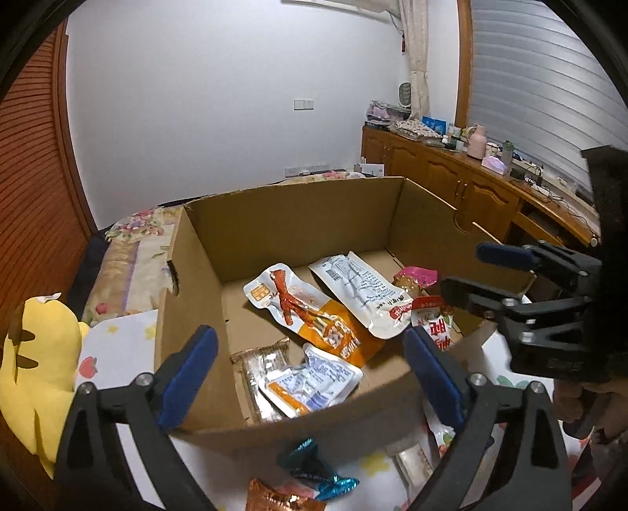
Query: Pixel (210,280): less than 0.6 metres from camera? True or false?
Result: true
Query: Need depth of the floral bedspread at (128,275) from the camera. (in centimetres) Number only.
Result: 63.3
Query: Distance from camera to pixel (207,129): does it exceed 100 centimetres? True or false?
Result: true
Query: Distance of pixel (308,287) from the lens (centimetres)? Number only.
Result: 28.4
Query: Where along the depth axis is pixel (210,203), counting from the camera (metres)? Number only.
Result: 0.248
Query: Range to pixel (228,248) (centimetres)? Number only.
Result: 28.8
